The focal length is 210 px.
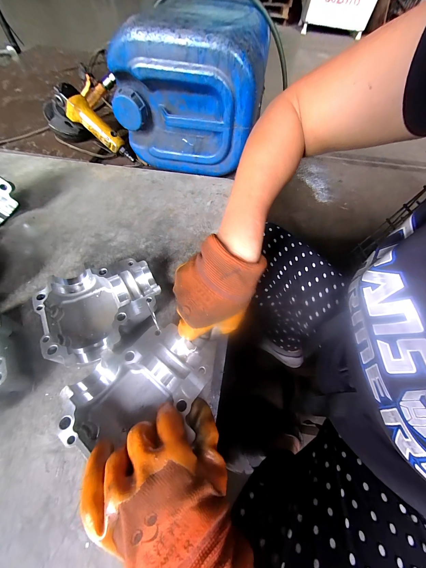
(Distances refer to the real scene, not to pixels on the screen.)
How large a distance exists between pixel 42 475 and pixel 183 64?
591 millimetres

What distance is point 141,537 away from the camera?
14.6 centimetres

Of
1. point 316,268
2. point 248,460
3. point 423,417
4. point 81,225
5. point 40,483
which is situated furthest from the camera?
point 248,460

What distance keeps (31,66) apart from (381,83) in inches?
49.37

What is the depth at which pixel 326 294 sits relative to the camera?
0.430 m

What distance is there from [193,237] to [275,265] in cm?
19.6

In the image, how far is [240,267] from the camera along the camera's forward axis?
0.641ft

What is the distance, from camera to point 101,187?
1.500 feet

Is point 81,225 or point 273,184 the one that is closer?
point 273,184

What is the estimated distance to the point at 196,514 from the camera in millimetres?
155

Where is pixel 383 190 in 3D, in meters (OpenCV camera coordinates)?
(0.900, -0.493, 1.093)

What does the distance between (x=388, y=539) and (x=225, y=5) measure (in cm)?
97.2

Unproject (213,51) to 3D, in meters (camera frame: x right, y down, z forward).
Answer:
(0.001, -0.372, 0.332)

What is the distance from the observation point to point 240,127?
41.3 centimetres

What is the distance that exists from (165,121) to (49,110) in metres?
0.321

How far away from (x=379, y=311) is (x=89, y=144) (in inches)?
27.90

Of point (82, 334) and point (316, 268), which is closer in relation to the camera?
point (82, 334)

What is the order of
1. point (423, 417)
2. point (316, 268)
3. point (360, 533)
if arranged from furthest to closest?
point (316, 268) > point (360, 533) > point (423, 417)

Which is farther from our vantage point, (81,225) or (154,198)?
(154,198)

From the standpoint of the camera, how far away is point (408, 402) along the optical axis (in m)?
0.145

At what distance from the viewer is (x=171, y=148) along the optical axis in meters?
0.469

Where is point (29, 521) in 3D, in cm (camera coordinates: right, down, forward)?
(-17.5, 22.6, 19.7)

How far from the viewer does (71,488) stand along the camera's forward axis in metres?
0.210
